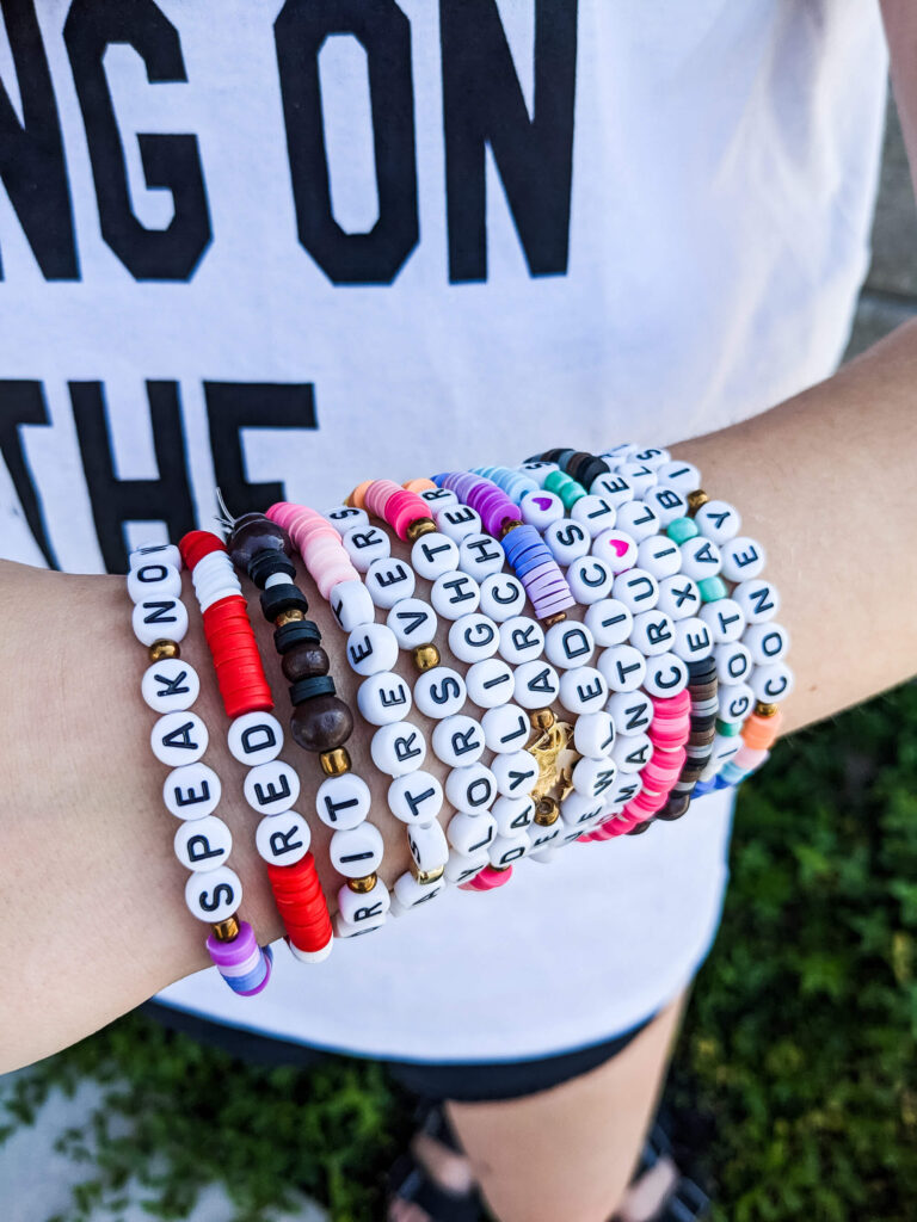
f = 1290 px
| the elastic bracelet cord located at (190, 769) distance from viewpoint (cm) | 15.9 |
